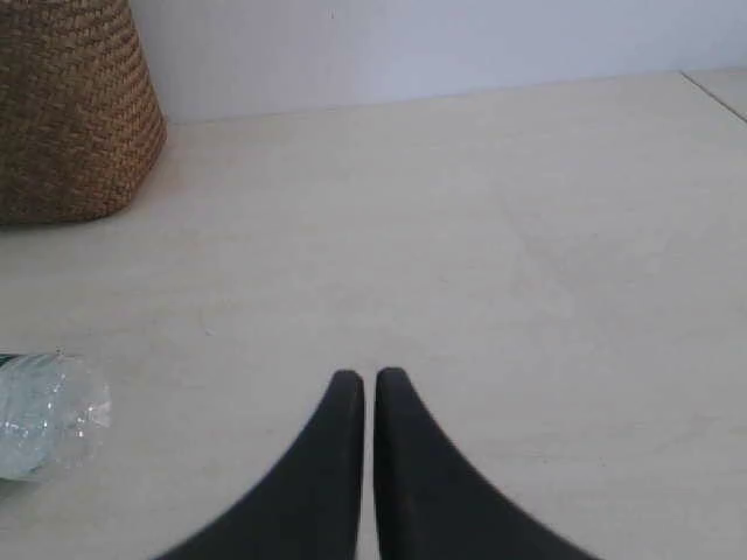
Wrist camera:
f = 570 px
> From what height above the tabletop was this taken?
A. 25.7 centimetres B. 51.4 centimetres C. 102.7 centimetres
A
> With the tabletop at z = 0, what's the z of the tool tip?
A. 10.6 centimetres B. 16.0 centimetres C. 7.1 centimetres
B
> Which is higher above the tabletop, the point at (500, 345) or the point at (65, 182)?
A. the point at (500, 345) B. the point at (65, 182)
B
